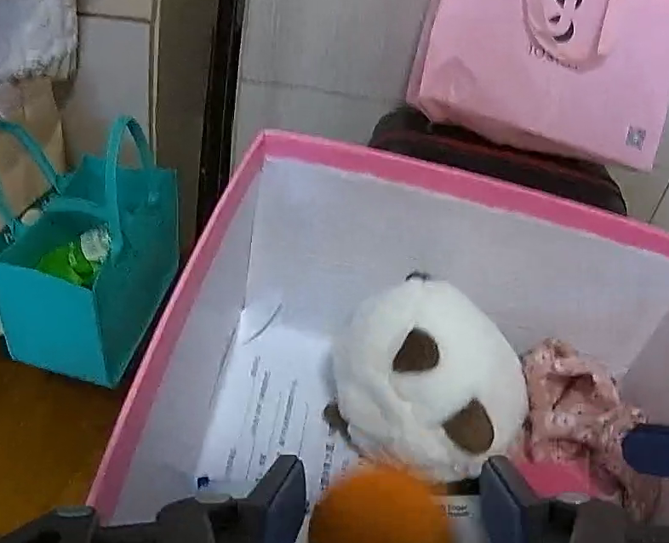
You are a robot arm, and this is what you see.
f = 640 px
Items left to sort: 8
Which is nearest the camera out of the white plush toy at pixel (x=431, y=385) and the pink tote bag at pixel (x=550, y=44)?
the white plush toy

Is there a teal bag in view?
Yes, on the left.

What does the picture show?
A gripper with a fuzzy orange object near its fingers is over a pink-rimmed white box holding a white and brown plush toy and a pink patterned cloth, with a teal bag and a pink bag nearby.

how far away is the pink box at pixel (x=465, y=180) from the camera in this shot
(in centimeters)
24.9 centimeters

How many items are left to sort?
8 items

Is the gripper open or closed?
The gripper is open, with its two fingers apart.

